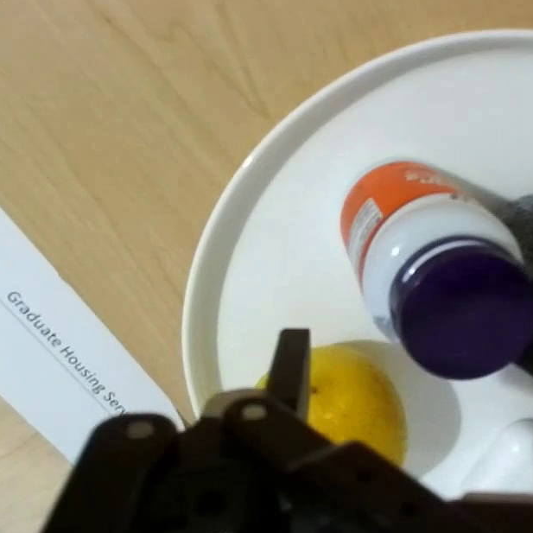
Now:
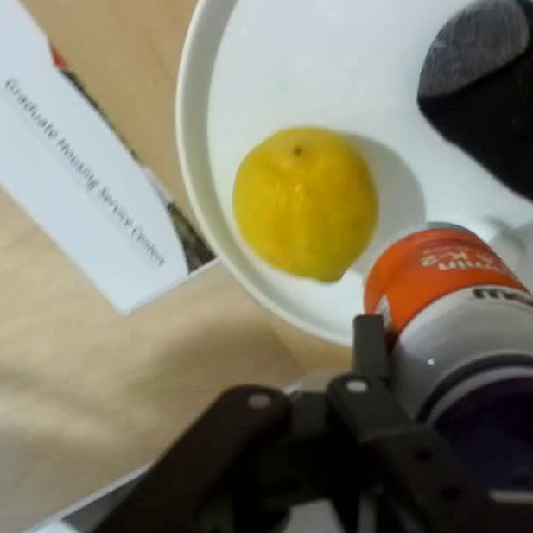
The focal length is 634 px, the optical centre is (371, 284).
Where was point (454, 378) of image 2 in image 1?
moved
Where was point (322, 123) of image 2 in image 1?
[344, 331]
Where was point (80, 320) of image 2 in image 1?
hidden
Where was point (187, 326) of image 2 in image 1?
hidden
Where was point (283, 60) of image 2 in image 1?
[300, 271]
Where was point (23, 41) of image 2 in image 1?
[27, 254]
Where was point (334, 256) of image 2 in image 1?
hidden
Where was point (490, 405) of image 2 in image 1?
moved
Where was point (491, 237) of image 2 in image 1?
out of view
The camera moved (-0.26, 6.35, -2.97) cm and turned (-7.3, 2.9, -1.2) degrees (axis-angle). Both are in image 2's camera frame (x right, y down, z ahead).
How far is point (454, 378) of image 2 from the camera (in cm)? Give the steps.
Same point in image 1: it moved, so can't triangulate
Estimated depth ≈ 13.8 cm
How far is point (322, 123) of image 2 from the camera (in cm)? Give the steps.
Same point in image 1: (344, 331)
Lens distortion: small
Corrected for the turn = (344, 331) rotated by (7.3, -2.9, 1.2) degrees = (312, 249)
Parallax in y = 249 - 123 = 126 px
Pixels from centre = 249 - 284 = -35 px
Depth = (focal length * move down - pixels from centre * move ahead) / parallax = (634 * 6.35 - (-35) * (-2.97)) / 126 = (4025.9 - 103.95) / 126 = 3921.95 / 126 = 31.1 cm
